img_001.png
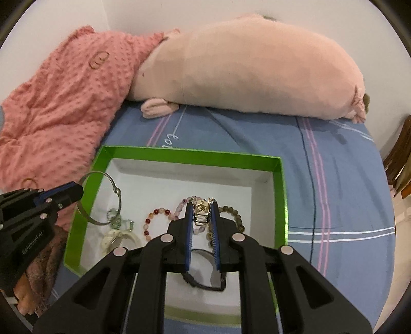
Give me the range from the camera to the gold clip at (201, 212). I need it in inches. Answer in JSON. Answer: {"value_in": 4.6}
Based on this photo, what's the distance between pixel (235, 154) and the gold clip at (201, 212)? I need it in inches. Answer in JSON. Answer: {"value_in": 4.1}
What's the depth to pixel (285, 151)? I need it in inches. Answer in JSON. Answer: {"value_in": 11.0}
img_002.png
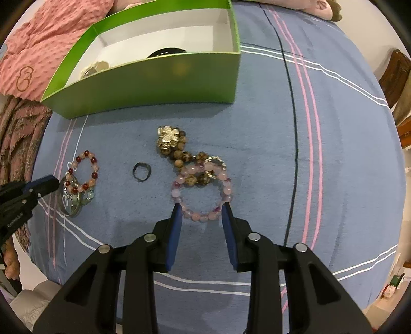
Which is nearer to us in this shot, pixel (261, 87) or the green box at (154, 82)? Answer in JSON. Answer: {"value": "green box at (154, 82)"}
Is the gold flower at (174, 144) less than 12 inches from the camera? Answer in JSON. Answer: {"value": true}
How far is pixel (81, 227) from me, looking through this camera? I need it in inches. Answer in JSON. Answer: {"value_in": 6.0}
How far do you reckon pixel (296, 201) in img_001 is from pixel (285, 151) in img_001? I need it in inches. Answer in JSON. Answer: {"value_in": 4.0}
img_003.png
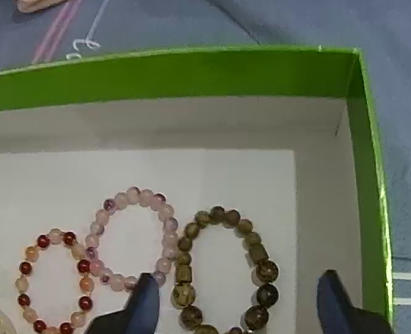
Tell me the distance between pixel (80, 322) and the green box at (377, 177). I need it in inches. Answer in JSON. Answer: {"value_in": 6.5}
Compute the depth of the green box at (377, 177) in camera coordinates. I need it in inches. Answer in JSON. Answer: {"value_in": 4.9}
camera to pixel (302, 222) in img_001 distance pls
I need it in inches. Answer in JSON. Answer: {"value_in": 8.2}
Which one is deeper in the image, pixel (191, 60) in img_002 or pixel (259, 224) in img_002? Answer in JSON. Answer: {"value": "pixel (259, 224) in img_002"}
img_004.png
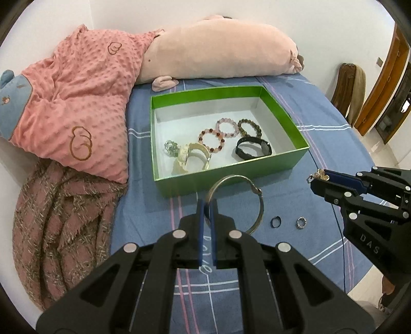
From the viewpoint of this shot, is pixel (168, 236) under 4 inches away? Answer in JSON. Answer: {"value": true}
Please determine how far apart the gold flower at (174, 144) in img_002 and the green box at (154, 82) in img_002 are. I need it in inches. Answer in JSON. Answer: {"value_in": 2.6}
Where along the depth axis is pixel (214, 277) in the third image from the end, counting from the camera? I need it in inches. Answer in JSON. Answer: {"value_in": 5.2}
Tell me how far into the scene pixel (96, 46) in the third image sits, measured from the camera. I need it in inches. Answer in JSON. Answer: {"value_in": 11.0}
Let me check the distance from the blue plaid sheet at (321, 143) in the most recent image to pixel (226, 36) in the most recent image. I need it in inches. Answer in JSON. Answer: {"value_in": 17.2}
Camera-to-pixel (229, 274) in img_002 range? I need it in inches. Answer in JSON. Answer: {"value_in": 5.1}
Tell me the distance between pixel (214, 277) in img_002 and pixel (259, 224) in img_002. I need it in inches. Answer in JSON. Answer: {"value_in": 2.8}
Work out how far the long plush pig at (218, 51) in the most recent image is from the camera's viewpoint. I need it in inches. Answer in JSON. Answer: {"value_in": 15.7}
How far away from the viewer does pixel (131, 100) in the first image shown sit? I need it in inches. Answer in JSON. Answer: {"value_in": 15.0}
